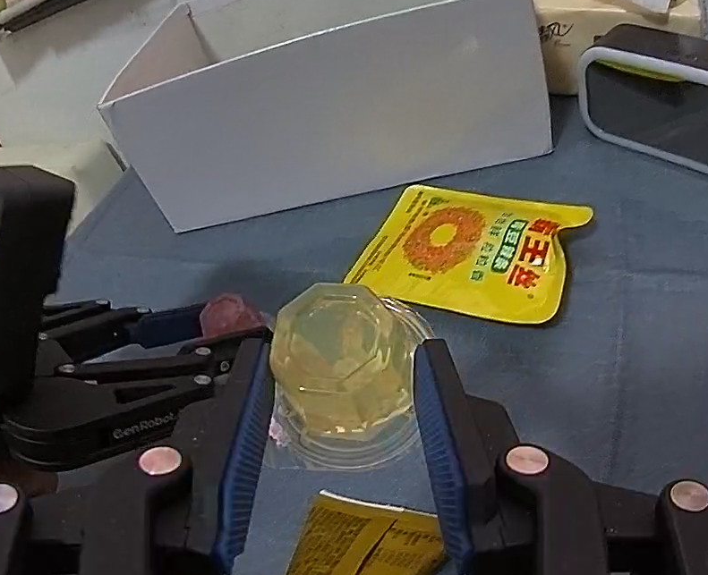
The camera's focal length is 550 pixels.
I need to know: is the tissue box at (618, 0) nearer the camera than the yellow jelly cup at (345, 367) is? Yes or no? no
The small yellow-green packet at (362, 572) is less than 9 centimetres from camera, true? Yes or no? no
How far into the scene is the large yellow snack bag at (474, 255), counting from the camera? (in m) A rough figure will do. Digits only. 0.28
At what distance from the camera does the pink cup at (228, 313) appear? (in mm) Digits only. 288
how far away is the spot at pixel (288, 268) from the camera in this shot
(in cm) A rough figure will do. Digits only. 35
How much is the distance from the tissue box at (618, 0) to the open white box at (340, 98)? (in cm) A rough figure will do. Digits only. 20
